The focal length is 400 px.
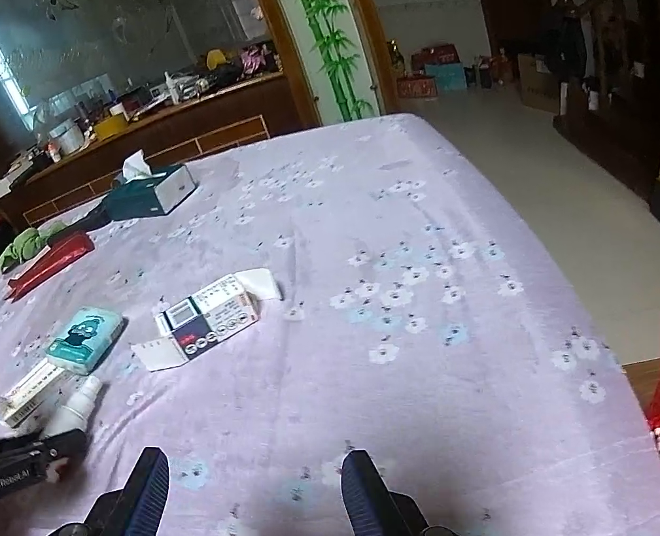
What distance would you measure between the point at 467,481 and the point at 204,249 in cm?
37.5

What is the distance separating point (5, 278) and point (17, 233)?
2.874 ft

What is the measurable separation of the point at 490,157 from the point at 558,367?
243.7 centimetres

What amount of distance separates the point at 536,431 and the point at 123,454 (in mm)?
272

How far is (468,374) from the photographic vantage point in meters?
0.237

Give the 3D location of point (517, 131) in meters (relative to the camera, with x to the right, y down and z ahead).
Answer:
(1.428, -1.072, 2.675)

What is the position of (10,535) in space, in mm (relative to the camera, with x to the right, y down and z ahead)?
(-236, 193, 178)

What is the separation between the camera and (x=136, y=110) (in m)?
1.084

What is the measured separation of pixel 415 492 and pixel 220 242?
0.357m

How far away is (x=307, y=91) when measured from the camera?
1.091 metres

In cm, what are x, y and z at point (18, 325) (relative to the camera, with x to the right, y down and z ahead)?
(-42.9, 6.1, 43.3)

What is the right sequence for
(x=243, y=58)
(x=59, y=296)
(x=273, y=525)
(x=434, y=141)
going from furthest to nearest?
1. (x=243, y=58)
2. (x=434, y=141)
3. (x=59, y=296)
4. (x=273, y=525)

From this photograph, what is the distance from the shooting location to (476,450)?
193 millimetres

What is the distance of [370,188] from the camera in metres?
0.487

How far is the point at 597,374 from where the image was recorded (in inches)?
8.22

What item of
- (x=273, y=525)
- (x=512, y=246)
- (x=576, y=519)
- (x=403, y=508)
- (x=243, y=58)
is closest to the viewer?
(x=403, y=508)

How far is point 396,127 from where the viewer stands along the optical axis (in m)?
0.667

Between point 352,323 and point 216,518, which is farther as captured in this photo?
point 352,323

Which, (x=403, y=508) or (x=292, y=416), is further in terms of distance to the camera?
(x=292, y=416)

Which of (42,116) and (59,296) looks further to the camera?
(42,116)

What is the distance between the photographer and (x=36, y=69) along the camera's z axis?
3.508 ft

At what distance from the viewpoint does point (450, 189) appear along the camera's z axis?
443mm

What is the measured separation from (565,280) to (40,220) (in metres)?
1.546
